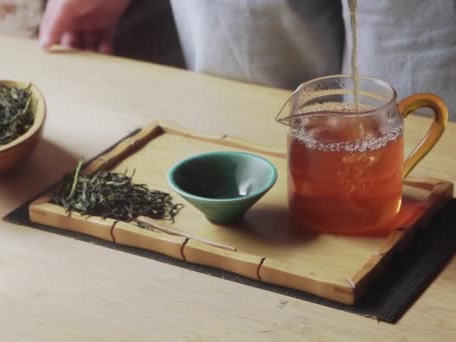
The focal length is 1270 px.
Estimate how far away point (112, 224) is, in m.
0.822
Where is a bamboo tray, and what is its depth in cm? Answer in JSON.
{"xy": [257, 227], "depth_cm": 82.2}
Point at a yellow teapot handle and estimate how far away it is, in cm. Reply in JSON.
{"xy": [433, 129], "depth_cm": 81.5}
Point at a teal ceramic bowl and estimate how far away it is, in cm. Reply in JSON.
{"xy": [223, 183], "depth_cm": 84.7}
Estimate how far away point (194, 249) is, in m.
0.794
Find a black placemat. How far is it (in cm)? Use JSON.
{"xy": [384, 288], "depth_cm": 76.7}
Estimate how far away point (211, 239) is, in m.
0.808
